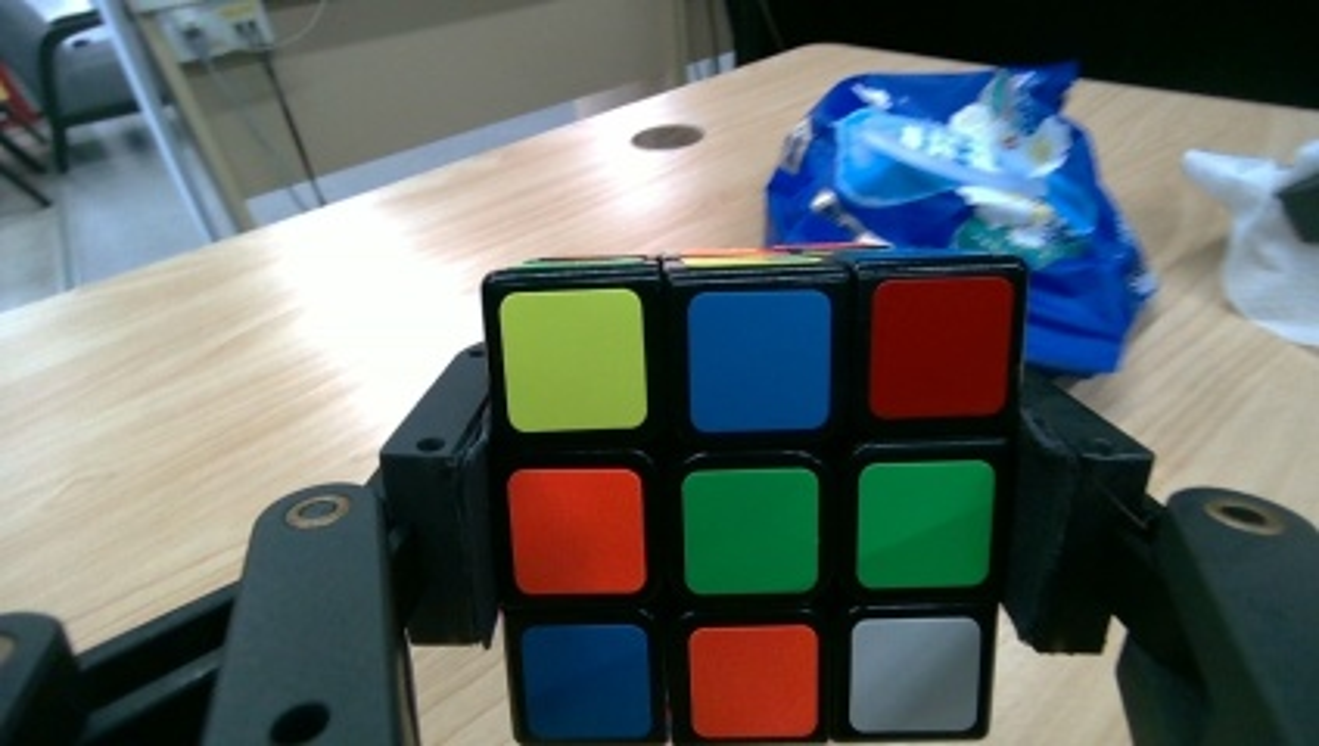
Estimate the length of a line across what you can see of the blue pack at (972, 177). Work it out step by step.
Physical span: about 15.7 cm
Edges: (818, 106), (1140, 256)
Span in pixels = sqrt((1140 - 818)^2 + (256 - 106)^2) = 355 px
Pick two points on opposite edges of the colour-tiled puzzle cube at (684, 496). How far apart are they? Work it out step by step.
Physical span: about 5.9 cm
Edges: (493, 499), (1009, 491)
Span in pixels = sqrt((1009 - 493)^2 + (499 - 491)^2) = 516 px
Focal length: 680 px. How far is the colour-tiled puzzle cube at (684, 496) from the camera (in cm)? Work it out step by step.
Distance = focal length * physical span / span in pixels = 680 * 5.9 / 516 = 7.8 cm
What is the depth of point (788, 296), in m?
0.073
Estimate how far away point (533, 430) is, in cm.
7.7
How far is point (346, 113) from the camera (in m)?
1.364
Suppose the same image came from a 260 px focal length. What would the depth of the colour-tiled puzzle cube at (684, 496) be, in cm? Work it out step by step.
Distance = focal length * physical span / span in pixels = 260 * 5.9 / 516 = 3.0 cm
